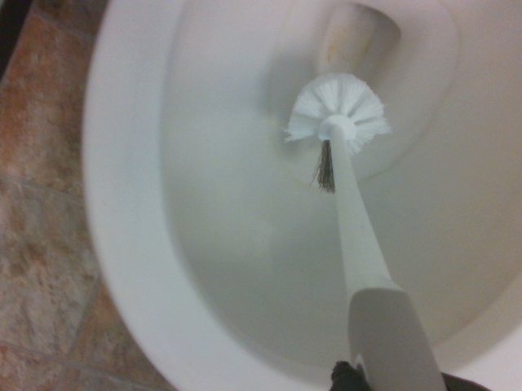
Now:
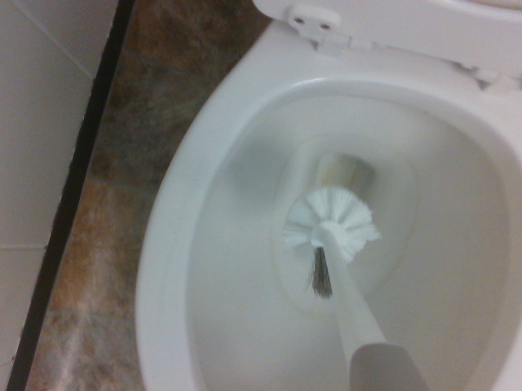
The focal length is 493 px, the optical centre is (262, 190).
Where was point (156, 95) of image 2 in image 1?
out of view
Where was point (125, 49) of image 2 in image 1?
out of view
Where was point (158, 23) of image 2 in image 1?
out of view
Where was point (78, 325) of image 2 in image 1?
[6, 194]
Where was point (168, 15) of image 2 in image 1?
out of view
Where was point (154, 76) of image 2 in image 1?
out of view
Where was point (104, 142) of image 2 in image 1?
out of view
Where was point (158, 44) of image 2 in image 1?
out of view
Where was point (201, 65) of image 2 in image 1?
out of view
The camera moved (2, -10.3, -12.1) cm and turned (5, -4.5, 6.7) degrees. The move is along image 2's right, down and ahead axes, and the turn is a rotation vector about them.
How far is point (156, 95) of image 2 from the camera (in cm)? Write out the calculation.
Same point in image 1: out of view, so can't triangulate
Estimated depth ≈ 70.1 cm
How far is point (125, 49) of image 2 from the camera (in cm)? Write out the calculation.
Same point in image 1: out of view, so can't triangulate
Estimated depth ≈ 70.6 cm
